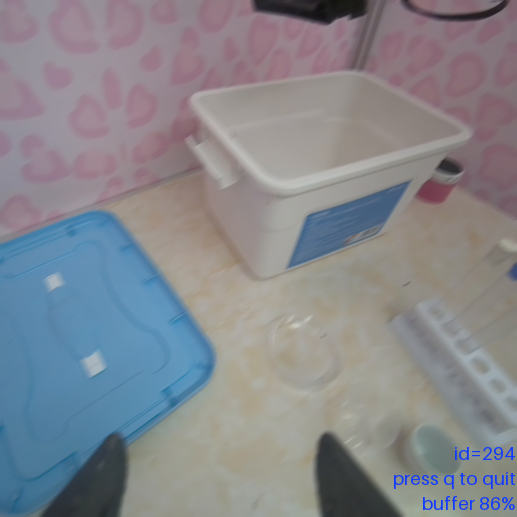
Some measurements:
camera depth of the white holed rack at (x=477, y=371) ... 33.1 cm
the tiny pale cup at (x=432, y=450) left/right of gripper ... Right
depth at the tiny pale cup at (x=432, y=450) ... 30.9 cm
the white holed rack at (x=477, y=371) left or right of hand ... Right
